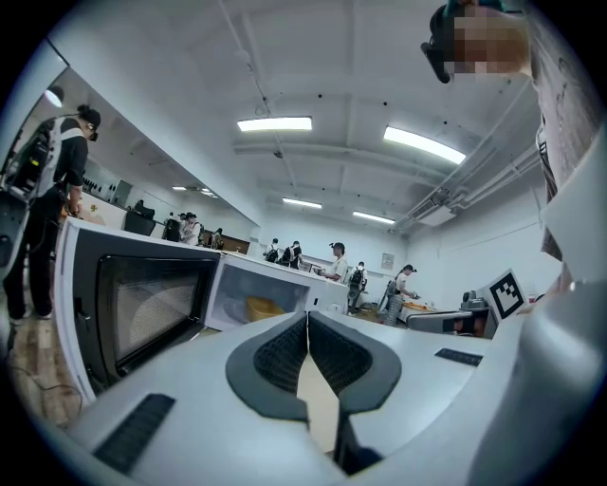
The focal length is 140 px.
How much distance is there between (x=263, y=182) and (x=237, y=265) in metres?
4.774

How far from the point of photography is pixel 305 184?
162.68 inches

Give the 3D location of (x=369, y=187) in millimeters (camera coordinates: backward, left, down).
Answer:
(-3477, -1714, -1459)

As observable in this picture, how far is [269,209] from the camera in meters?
5.529

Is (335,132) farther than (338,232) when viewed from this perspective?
No

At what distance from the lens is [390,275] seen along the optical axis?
14.750ft

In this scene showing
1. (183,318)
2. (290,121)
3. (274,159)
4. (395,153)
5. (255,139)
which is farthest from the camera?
(274,159)

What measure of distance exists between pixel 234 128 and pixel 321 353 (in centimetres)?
399.4

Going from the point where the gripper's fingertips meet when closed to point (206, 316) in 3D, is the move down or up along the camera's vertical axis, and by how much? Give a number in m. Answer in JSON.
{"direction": "down", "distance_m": 0.165}

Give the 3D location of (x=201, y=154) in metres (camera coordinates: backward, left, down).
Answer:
(-2.264, 2.108, -1.797)

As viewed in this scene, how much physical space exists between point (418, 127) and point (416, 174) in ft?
3.274

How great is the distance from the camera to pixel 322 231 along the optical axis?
5.204 meters

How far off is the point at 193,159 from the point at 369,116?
10.890ft

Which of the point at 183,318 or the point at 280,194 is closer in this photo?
the point at 183,318

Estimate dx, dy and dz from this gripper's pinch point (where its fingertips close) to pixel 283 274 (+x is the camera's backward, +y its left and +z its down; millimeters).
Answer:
(-313, 74, 45)

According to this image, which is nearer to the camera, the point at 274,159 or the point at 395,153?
the point at 395,153

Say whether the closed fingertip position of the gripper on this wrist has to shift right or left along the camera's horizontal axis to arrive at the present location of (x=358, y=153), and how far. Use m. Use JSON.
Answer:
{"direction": "right", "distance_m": 1.093}

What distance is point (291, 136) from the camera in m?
2.607

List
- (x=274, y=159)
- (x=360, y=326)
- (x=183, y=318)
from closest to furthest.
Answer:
(x=360, y=326)
(x=183, y=318)
(x=274, y=159)

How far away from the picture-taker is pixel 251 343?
0.063m

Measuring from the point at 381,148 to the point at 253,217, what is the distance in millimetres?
4249

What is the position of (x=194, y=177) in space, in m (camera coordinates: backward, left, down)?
(-2.315, 2.217, -1.316)

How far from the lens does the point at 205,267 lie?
1.009 feet

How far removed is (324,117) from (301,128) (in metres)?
0.884

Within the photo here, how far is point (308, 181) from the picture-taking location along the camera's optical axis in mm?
3976

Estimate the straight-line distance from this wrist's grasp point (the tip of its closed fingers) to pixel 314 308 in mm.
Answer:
366

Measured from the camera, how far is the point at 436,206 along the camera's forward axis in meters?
2.621
